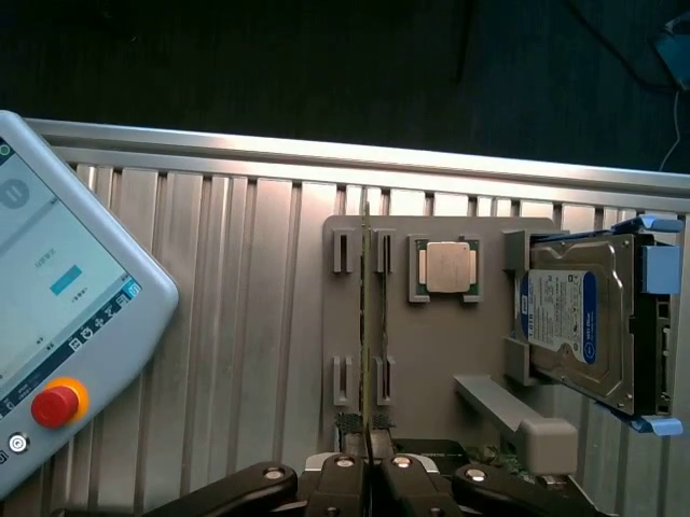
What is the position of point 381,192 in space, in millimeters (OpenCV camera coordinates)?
(33, -64, 383)

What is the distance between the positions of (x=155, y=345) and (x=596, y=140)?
1.394 metres

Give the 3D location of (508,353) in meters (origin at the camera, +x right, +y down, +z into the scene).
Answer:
(0.143, 0.079, 0.367)

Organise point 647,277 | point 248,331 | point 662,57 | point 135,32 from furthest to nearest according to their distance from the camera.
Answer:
1. point 662,57
2. point 135,32
3. point 248,331
4. point 647,277

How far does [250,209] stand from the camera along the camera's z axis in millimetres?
381

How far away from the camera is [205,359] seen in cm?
37.4

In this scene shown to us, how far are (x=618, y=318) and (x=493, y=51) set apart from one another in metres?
1.267

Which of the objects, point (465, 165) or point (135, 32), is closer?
point (465, 165)

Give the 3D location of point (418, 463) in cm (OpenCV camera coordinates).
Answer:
(1.9, 5.1, 10.8)

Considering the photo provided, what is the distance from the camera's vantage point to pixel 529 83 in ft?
4.185

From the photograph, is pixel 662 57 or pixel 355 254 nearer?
pixel 355 254

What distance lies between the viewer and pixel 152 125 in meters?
1.206

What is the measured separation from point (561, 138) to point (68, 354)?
1.364m

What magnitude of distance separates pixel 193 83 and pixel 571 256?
1218 mm

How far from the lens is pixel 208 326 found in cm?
37.5

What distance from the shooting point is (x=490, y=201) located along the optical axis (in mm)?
386

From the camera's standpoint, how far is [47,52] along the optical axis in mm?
1196

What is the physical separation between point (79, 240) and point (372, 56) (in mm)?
1133

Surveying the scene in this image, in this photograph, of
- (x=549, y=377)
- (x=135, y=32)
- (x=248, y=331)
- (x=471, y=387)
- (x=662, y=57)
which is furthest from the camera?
(x=662, y=57)

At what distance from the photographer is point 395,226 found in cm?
37.5

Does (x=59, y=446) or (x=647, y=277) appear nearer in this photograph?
(x=647, y=277)

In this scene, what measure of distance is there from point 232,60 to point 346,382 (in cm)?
115.9

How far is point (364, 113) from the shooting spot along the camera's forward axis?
124.3 cm
